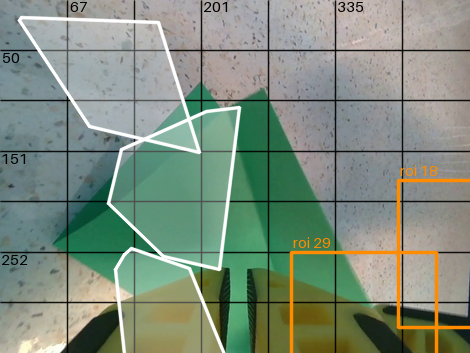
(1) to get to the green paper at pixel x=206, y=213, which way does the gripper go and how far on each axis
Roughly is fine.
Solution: 0.01 m left, 0.00 m up, 0.04 m forward
